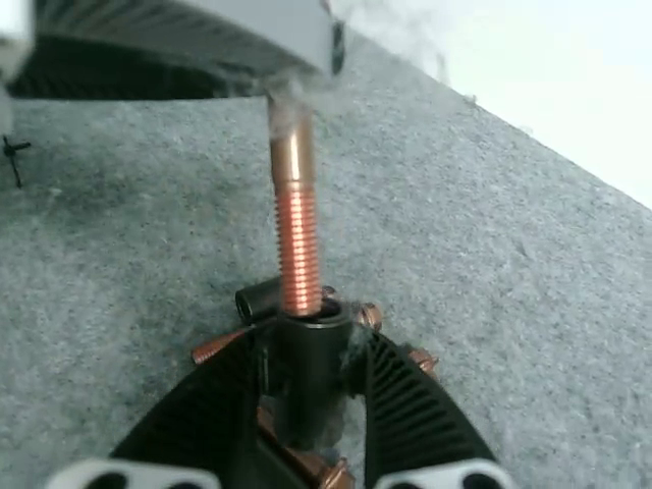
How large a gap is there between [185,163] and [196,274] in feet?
0.294

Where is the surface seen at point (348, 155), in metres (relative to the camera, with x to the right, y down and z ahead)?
(0.008, -0.066, 0.336)

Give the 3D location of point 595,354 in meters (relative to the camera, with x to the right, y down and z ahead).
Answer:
(0.143, 0.061, 0.256)

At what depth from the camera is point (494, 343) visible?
243mm

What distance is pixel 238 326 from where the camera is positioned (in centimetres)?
21.5

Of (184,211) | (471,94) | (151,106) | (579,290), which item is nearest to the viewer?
(184,211)

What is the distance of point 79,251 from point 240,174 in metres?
0.104

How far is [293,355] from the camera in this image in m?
0.113

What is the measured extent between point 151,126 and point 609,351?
1.024 feet

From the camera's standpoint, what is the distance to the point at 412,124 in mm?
392

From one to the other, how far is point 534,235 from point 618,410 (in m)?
0.126

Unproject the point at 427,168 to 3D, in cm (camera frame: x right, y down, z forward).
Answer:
(6.8, -5.8, 35.0)

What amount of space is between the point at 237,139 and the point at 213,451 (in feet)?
0.867

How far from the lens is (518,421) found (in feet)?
0.701

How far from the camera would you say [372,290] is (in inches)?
9.79

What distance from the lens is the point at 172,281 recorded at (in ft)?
0.731

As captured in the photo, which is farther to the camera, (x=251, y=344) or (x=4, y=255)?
(x=4, y=255)

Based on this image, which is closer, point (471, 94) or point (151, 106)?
point (151, 106)

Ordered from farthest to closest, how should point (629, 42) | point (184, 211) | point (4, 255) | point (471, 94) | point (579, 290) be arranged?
point (471, 94) > point (629, 42) > point (579, 290) > point (184, 211) > point (4, 255)

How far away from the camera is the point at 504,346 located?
0.800 feet

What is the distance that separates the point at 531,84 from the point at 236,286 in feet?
1.100

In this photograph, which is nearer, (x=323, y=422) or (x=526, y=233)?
(x=323, y=422)

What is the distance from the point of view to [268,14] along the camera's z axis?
0.218 ft
